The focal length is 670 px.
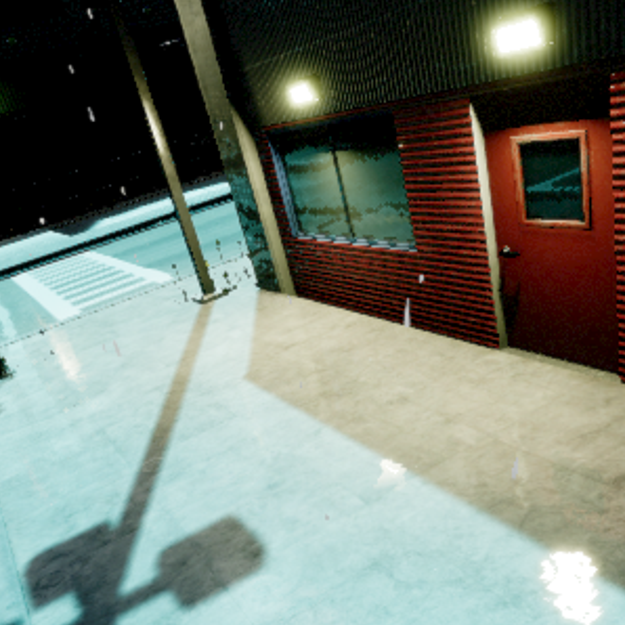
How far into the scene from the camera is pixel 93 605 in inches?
179

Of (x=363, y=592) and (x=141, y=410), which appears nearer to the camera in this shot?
(x=363, y=592)

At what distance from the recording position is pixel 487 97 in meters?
6.54

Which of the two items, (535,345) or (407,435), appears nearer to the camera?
(407,435)

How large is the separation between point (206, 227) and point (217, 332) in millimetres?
12592

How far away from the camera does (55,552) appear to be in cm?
535

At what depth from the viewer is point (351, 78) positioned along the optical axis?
8069 mm

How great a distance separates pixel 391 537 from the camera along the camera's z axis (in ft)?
14.6

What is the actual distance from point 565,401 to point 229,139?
707 cm

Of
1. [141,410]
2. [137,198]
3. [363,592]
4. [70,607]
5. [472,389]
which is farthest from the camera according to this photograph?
[137,198]

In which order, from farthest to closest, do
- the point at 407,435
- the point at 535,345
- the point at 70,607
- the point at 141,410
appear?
the point at 141,410 > the point at 535,345 > the point at 407,435 > the point at 70,607

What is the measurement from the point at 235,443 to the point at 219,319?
4550 mm

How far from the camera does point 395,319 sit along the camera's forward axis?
8.92 meters

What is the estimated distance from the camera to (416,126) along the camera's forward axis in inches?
289

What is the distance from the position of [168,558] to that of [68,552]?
1.04m

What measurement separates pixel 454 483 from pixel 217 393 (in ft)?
12.1

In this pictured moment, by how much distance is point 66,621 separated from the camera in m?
4.43

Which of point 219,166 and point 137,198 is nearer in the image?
point 137,198

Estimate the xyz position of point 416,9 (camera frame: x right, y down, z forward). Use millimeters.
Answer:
(950, -2657, 6838)

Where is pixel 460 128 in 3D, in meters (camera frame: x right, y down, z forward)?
(1.39, -1.64, 6.80)

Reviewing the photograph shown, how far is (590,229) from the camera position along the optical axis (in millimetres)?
5946

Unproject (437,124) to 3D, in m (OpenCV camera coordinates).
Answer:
(1.22, -1.74, 7.06)

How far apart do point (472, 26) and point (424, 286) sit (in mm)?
2761
